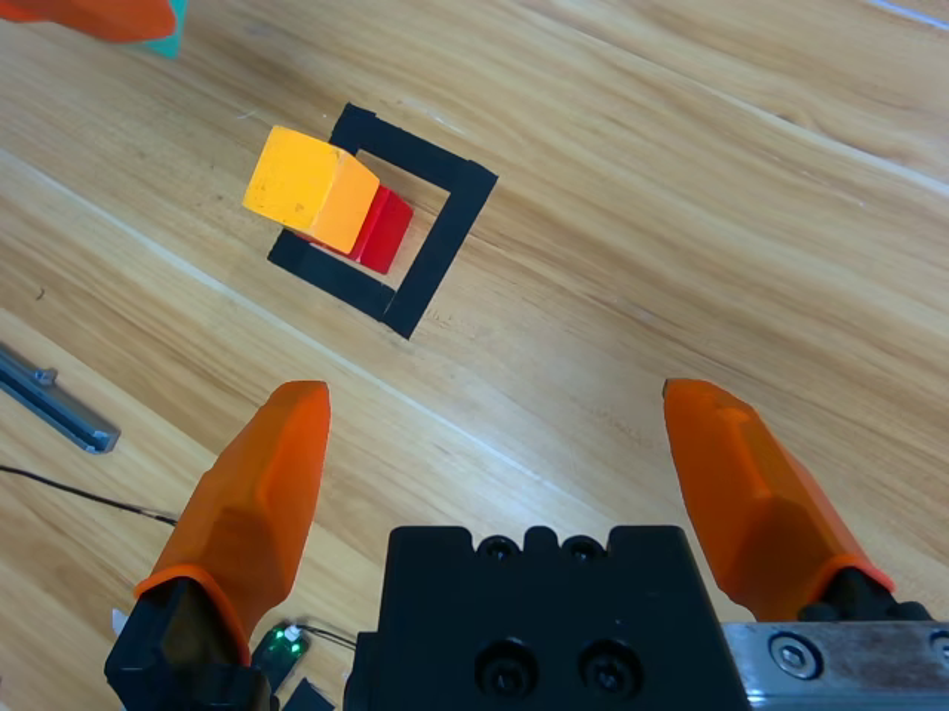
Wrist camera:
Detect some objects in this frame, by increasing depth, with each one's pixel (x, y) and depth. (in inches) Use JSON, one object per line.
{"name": "grey metal bar", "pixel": [795, 665], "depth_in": 2.8}
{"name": "orange cube", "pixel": [315, 188], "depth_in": 9.9}
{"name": "red cube", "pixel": [384, 227], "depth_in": 11.8}
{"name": "black tape square", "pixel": [469, 185], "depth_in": 12.6}
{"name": "grey metal bar", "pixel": [36, 388], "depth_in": 14.2}

